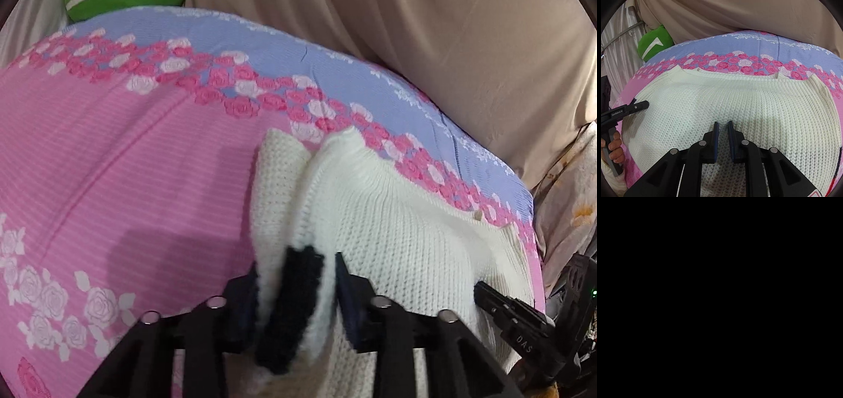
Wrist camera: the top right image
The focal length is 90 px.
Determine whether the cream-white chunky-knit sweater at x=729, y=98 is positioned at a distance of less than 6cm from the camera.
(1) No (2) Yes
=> (1)
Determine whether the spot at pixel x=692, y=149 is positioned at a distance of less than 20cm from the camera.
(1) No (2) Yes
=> (2)
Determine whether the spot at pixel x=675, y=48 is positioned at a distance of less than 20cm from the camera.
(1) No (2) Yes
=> (1)
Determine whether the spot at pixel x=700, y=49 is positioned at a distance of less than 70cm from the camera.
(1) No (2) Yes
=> (2)
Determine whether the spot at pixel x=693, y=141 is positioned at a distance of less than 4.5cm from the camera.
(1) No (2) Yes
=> (1)
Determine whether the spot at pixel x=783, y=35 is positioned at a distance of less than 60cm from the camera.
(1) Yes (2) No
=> (1)
